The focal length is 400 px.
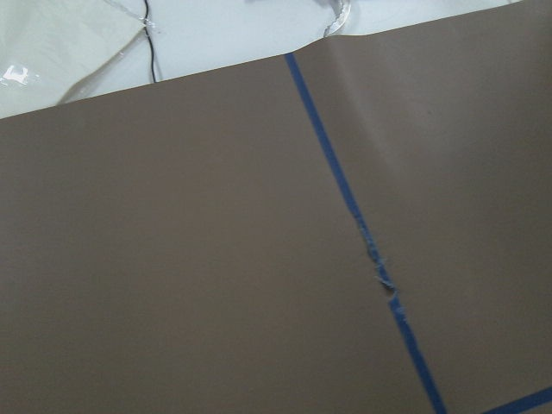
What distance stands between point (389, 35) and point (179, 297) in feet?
1.210

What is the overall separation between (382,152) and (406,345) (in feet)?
0.616

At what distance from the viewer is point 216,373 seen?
1.107 feet

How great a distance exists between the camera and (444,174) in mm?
405

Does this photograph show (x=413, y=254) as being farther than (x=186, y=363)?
Yes

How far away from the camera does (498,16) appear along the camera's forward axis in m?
0.477

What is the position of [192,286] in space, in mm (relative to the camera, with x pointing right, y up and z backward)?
(-75, -70, -361)

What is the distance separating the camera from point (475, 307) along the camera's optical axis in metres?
0.360

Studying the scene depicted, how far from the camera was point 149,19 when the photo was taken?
59.9 cm

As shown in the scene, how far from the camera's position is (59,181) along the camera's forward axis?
39.3 centimetres

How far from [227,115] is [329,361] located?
0.859 ft

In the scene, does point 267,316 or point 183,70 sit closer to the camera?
point 267,316

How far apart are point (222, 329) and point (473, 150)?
307mm

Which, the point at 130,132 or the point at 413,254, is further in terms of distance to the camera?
the point at 130,132

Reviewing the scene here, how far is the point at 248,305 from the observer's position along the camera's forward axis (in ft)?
1.171

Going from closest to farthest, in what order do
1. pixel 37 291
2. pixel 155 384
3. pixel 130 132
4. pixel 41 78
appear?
pixel 155 384 < pixel 37 291 < pixel 130 132 < pixel 41 78

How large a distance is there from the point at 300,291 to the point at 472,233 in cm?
17.5

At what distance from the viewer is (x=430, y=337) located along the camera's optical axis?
0.351 meters

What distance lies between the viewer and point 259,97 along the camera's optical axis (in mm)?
431

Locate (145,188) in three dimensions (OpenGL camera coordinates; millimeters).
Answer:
(-128, 20, -393)

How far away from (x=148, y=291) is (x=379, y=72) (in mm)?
332

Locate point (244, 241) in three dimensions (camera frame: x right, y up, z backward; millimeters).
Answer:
(-30, -31, -377)

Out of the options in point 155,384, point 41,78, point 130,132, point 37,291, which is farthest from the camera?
point 41,78
